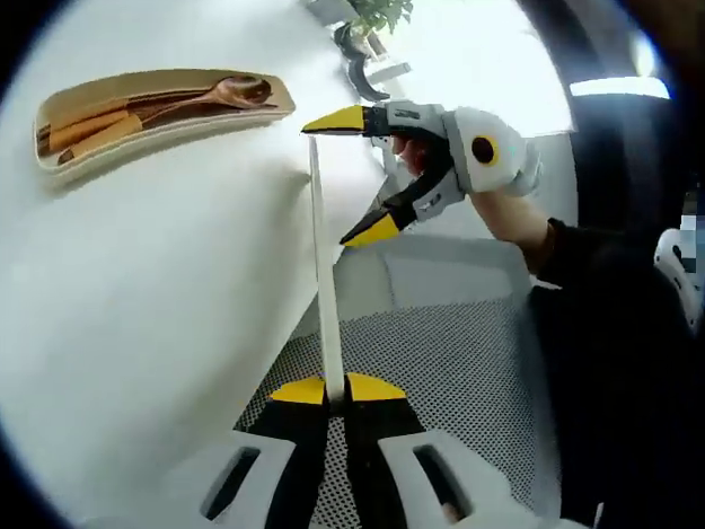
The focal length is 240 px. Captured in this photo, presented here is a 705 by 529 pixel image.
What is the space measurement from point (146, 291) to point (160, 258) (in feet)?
0.07

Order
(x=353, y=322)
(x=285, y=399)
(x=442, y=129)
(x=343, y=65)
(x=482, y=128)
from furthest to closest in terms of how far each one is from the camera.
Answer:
(x=343, y=65)
(x=353, y=322)
(x=442, y=129)
(x=482, y=128)
(x=285, y=399)

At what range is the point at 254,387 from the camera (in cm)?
14.1

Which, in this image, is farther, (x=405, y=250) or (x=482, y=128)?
(x=405, y=250)

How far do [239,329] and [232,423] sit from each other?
0.217ft

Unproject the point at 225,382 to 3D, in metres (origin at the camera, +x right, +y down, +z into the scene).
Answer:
(-0.080, 0.075, 0.121)

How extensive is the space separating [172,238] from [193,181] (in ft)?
0.14

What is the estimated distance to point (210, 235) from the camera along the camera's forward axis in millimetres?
133

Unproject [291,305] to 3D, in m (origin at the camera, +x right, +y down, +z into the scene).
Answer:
(-0.052, 0.035, 0.197)

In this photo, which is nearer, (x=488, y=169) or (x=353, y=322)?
(x=488, y=169)

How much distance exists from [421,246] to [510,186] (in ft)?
0.54

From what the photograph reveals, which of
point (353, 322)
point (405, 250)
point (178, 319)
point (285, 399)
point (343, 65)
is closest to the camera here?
point (285, 399)

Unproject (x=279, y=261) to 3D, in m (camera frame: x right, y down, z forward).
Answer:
(-0.061, -0.003, 0.191)

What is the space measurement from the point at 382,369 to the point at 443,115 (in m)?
0.23

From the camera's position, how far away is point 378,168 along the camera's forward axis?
1.840 feet

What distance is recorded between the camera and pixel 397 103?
16.9cm

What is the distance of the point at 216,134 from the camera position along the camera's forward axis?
0.459 ft

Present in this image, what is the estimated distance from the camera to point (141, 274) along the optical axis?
87 mm

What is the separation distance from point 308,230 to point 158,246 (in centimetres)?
15.5

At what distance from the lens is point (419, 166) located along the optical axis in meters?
0.23

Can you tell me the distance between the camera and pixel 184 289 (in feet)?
0.36

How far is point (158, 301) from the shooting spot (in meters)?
0.09

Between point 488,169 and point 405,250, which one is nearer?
point 488,169
